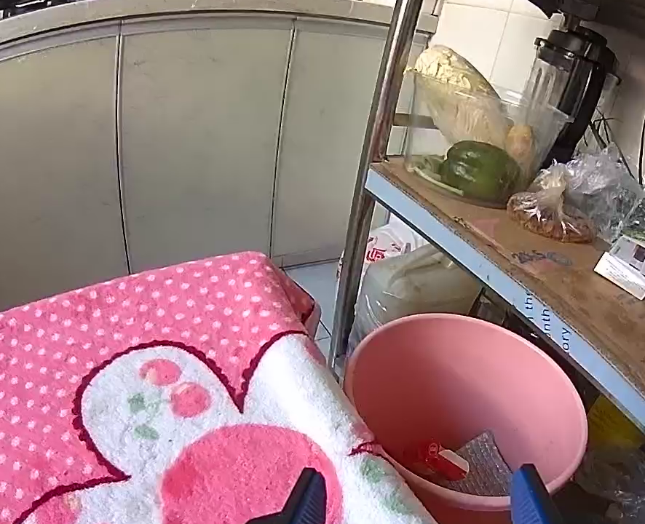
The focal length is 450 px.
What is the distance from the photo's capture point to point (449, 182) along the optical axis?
585mm

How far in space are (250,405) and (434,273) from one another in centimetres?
47.8

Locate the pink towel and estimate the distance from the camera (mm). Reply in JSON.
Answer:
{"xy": [84, 453], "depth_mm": 247}

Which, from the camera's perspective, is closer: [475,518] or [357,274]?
[475,518]

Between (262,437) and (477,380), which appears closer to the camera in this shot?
(262,437)

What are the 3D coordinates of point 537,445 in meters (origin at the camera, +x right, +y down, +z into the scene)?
(0.220, 0.186, 0.397)

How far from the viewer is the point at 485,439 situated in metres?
0.472

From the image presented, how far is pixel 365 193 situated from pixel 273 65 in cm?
49.2

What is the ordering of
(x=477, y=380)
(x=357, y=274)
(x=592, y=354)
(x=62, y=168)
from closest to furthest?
1. (x=592, y=354)
2. (x=477, y=380)
3. (x=357, y=274)
4. (x=62, y=168)

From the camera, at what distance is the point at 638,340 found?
1.127ft

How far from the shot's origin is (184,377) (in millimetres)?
310

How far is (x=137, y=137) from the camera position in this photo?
0.937 m

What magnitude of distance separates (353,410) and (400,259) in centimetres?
44.3

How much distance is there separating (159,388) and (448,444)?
357 mm

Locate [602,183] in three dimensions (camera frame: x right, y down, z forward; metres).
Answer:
(0.364, -0.126, 0.519)

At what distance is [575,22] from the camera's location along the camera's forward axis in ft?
2.215

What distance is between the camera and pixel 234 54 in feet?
3.074

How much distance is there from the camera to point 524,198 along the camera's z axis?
519 mm
